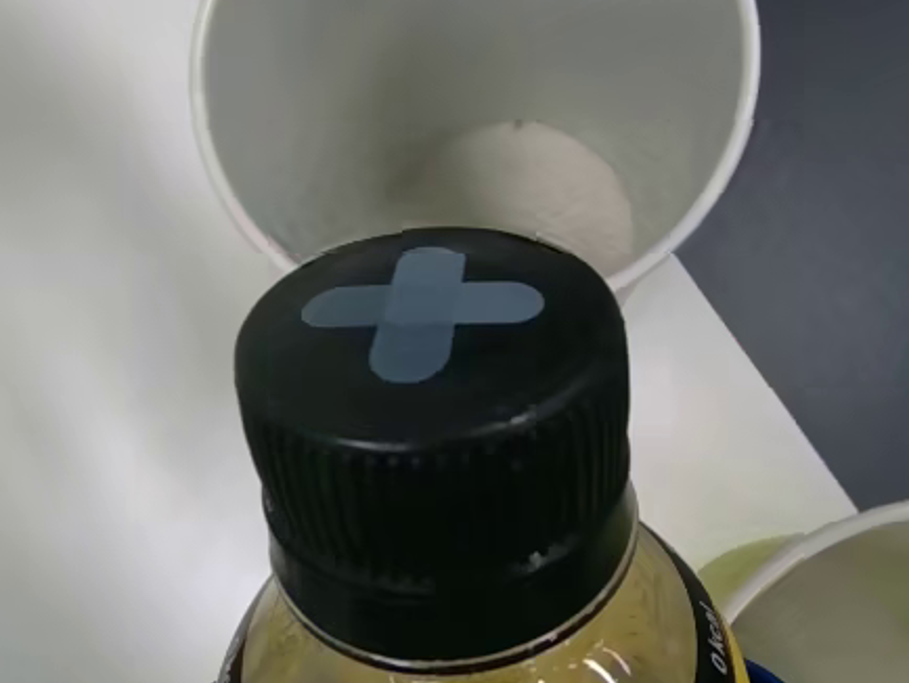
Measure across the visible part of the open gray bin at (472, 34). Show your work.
Physical span ≈ 20.6 cm
Opposite edges: (198, 18), (758, 60)
Span in pixels = sqrt((758 - 198)^2 + (60 - 18)^2) = 562 px
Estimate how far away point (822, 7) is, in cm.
126.0
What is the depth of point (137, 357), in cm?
54.1
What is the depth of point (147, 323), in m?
0.54
